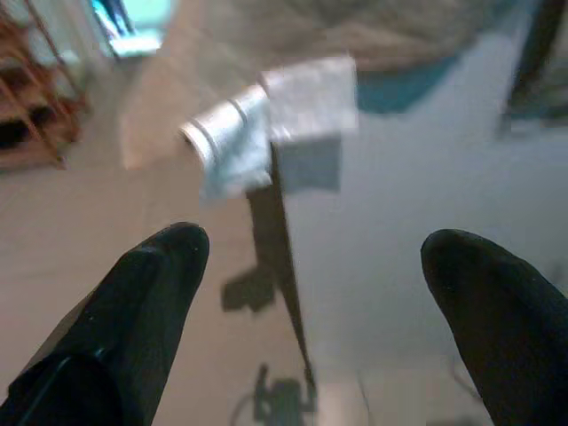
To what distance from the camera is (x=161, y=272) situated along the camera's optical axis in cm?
7.3

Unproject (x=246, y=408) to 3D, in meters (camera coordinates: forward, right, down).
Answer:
(0.773, -0.090, 0.419)

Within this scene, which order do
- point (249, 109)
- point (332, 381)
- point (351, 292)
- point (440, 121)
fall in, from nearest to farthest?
point (249, 109) → point (440, 121) → point (351, 292) → point (332, 381)

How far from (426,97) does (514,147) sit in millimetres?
136

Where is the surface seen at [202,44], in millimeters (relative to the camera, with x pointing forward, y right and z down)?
(250, -59, -115)

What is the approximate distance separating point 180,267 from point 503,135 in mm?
407

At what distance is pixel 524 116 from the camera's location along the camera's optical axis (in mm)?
370

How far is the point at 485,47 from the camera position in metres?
0.317

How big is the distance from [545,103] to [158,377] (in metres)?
0.415

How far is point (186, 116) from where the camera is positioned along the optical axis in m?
0.254

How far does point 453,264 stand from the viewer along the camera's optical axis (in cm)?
8.8

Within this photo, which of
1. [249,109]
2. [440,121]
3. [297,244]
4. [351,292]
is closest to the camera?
[249,109]

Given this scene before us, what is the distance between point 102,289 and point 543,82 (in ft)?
1.284

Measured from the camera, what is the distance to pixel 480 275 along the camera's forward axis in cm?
7.8

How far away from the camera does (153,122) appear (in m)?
0.259

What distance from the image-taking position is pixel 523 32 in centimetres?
29.4

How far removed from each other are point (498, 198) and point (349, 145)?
0.224 meters

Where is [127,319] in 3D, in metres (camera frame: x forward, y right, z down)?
(0.061, -0.027, 0.018)

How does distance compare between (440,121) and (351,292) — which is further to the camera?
(351,292)

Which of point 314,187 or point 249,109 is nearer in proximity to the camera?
point 249,109

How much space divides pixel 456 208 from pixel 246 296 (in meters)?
0.636

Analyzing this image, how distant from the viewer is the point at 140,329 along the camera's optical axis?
64 mm

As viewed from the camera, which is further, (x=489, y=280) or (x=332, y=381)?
(x=332, y=381)
